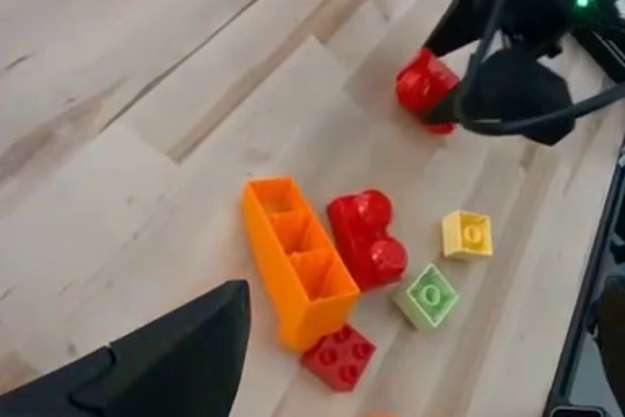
Question: After a horizontal flip of the picture, which one should I tell a viewer is the rightmost, the light green block at x=427, y=300 or the big orange plastic block at x=312, y=289?
Answer: the big orange plastic block

Question: For a person standing opposite the camera and facing it, which side of the big orange plastic block at x=312, y=289 is the light green block at x=427, y=300 on from their point of view, right or left?
Answer: left

